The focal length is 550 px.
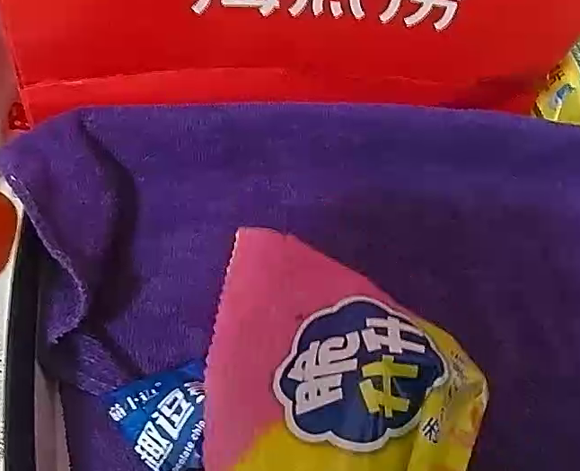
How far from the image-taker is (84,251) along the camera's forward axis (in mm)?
174

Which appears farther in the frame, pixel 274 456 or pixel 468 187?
pixel 468 187

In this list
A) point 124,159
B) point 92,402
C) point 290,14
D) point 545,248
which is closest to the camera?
point 92,402

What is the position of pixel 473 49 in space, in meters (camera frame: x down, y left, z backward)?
(-0.077, -0.071, -0.204)

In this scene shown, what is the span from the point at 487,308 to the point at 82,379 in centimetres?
15.0

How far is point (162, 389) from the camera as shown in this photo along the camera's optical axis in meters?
0.152

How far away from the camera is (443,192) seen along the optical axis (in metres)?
0.234

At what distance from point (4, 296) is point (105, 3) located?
11.1cm

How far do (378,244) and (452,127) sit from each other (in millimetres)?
62

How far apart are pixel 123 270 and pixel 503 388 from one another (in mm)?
144

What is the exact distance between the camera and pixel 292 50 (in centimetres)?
19.8

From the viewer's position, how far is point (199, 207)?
0.213 metres

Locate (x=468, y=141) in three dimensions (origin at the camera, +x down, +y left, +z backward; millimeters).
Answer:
(-43, -76, -231)

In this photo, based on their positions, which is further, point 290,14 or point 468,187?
point 468,187

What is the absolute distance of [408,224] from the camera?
0.223 meters

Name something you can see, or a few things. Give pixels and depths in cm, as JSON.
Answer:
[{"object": "blue cookie packet", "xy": [156, 426], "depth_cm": 14.4}, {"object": "purple towel", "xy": [443, 220], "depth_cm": 22.7}]

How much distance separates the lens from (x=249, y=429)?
0.087 metres

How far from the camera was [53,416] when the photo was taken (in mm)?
151
